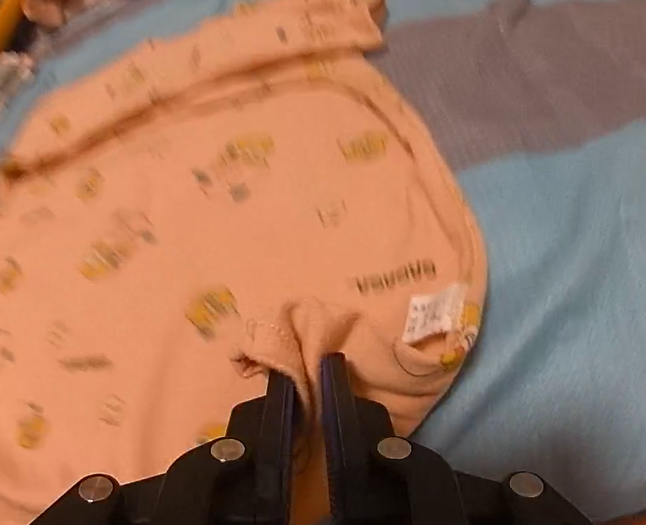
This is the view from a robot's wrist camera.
What is the true 3D distance from pixel column 355, row 478 to the white label near column 431, row 312? If something is missing from the image, reply "not visible". approximately 3.1 inches
From where this photo was taken, how far away is the peach garment near column 197, row 225? If something is missing from the image, reply "not visible". approximately 8.0 inches
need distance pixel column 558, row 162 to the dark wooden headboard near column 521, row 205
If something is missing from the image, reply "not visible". not visible
